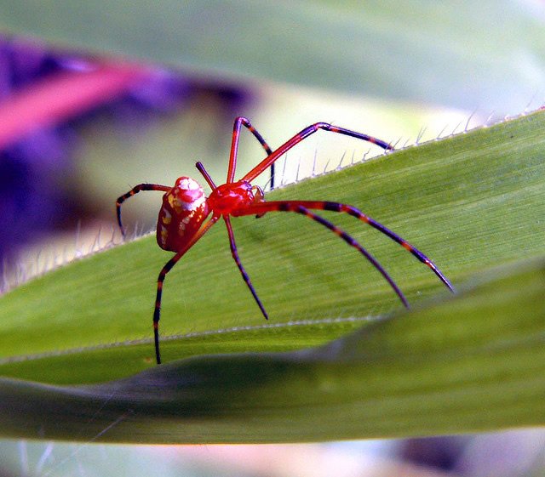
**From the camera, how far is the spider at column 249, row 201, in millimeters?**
72 mm

